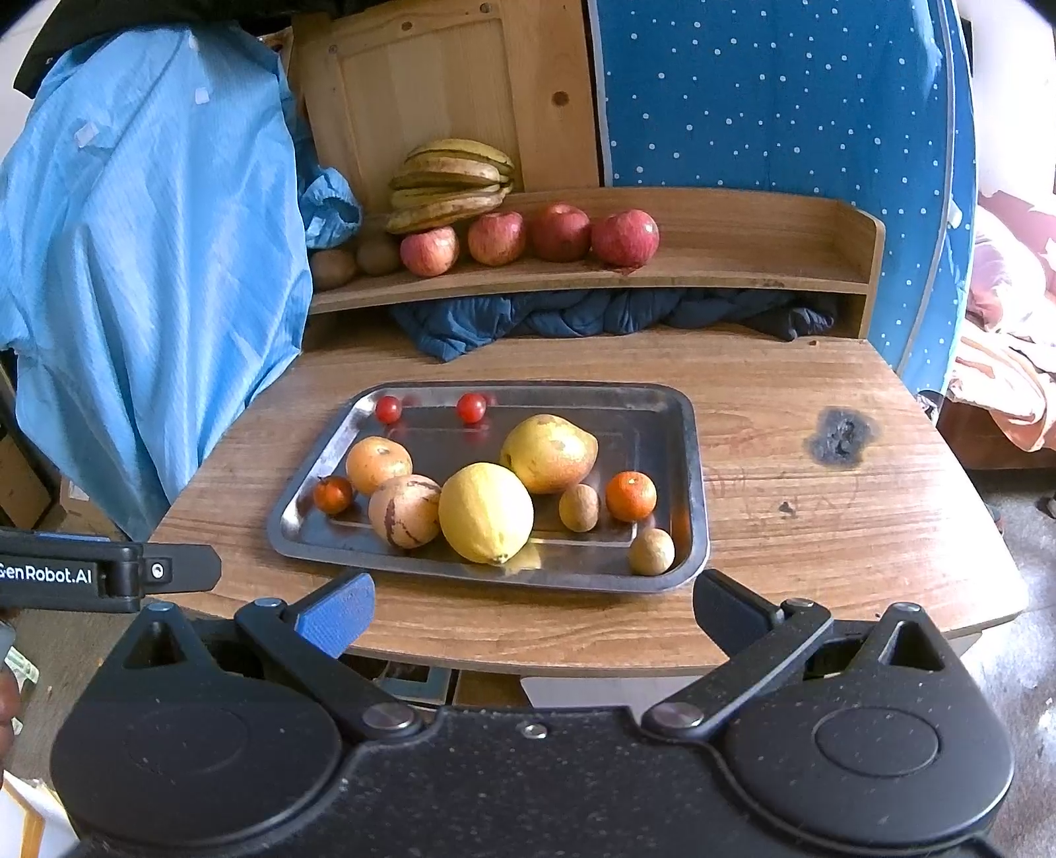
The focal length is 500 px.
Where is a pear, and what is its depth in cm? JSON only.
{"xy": [550, 454], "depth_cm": 30.8}
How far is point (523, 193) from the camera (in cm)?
51.1
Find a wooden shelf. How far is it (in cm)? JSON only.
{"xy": [726, 264], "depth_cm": 46.6}
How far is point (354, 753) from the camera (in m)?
0.047
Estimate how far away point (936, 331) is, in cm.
47.2
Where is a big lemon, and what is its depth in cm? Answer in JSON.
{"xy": [486, 512], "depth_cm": 27.4}
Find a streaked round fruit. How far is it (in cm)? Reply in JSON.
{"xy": [404, 510], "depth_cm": 29.3}
